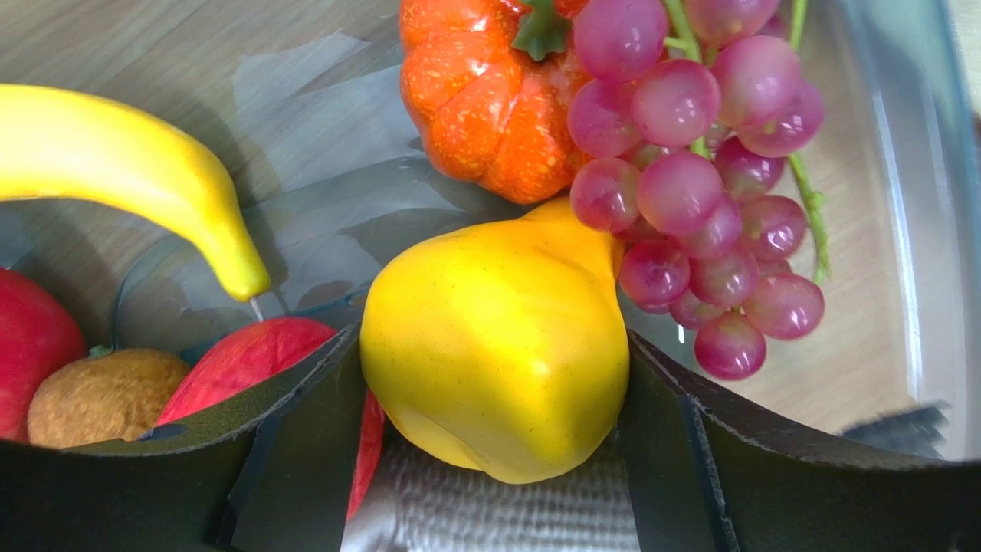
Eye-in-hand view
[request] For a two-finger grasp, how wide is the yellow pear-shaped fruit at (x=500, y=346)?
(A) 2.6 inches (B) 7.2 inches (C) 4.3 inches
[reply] A
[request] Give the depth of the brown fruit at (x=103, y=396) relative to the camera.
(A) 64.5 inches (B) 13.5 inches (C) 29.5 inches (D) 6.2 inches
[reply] D
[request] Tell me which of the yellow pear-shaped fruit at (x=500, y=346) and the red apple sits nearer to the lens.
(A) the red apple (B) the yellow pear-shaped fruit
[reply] B
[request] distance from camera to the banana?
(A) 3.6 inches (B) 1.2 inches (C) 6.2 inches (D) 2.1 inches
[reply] C
